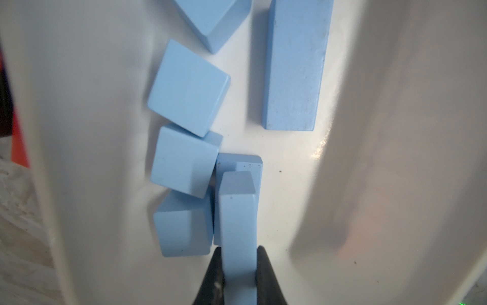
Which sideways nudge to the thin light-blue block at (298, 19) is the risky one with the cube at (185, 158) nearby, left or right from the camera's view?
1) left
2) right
1
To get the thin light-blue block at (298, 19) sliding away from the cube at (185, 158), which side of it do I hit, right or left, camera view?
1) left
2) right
1
